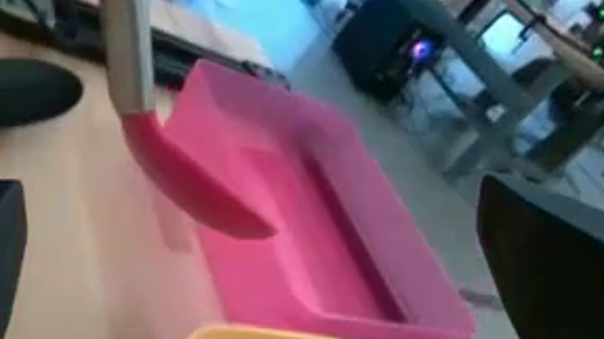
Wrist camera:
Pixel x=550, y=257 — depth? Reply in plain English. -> Pixel x=550, y=257 has a depth from the camera of 10 cm.
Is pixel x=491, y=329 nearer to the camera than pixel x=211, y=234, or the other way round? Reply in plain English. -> Weighing pixel x=211, y=234 against pixel x=491, y=329 for camera distance, the nearer is pixel x=211, y=234.
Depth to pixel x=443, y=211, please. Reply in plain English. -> Relative to the camera, pixel x=443, y=211 sits at a depth of 324 cm.
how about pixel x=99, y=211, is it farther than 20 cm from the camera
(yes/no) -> yes
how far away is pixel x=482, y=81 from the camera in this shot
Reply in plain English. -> Pixel x=482, y=81 is at a depth of 364 cm.
